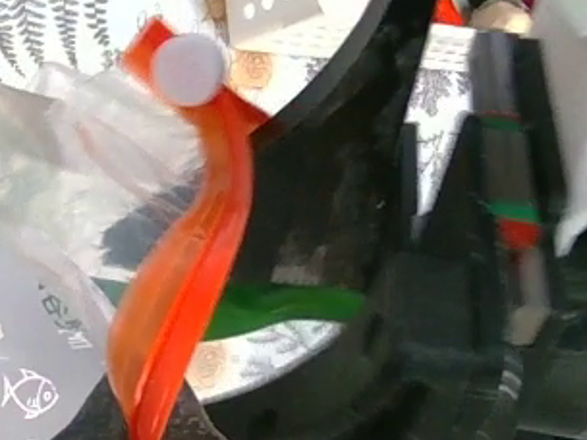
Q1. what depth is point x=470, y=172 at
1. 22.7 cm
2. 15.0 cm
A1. 2

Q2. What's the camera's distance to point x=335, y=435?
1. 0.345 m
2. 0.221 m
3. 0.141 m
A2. 3

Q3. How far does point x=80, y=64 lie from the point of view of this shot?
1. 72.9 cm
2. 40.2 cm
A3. 2

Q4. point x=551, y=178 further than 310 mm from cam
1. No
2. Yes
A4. 1

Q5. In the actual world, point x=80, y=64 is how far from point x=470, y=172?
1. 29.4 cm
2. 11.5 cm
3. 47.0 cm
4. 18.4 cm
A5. 1

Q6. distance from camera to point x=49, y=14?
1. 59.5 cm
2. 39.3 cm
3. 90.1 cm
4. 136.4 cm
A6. 2

